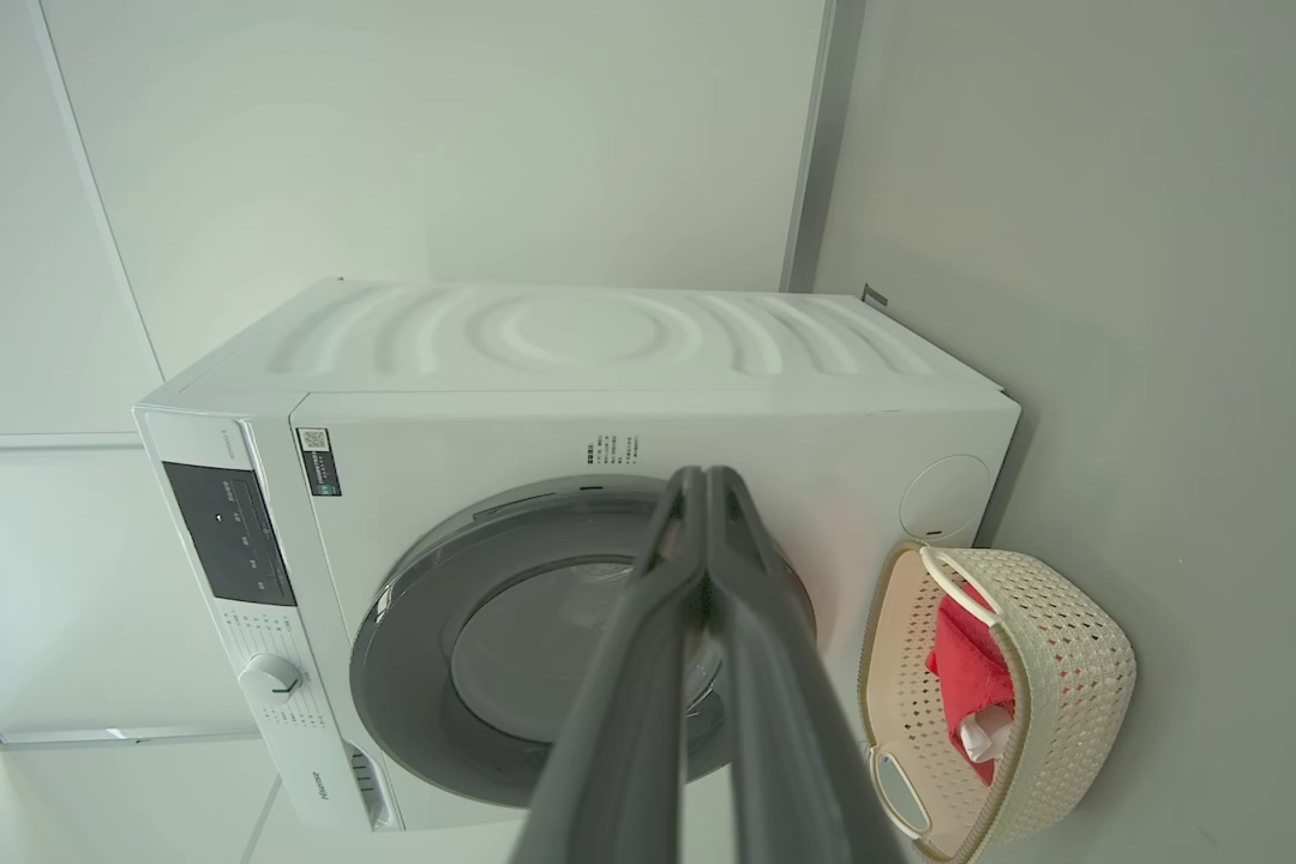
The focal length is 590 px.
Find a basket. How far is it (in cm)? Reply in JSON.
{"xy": [906, 721], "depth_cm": 62.7}
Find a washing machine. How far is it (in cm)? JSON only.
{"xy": [421, 445], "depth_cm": 45.9}
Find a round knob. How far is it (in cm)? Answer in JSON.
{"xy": [271, 676], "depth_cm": 52.4}
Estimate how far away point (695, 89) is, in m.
0.931
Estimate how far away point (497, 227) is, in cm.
99.0
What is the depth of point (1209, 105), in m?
0.397
